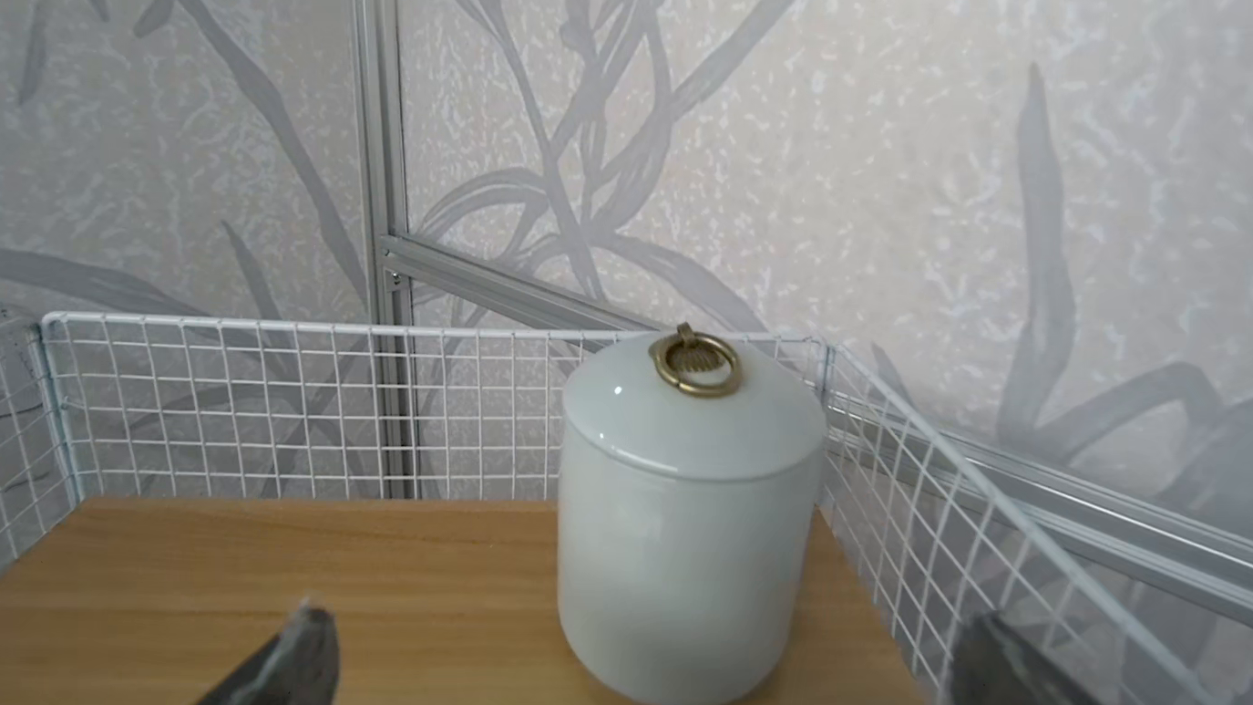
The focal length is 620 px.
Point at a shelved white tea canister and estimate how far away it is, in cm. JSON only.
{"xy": [687, 539], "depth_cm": 14.8}
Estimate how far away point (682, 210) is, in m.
0.466
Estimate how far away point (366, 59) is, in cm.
60.1
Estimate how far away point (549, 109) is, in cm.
51.9
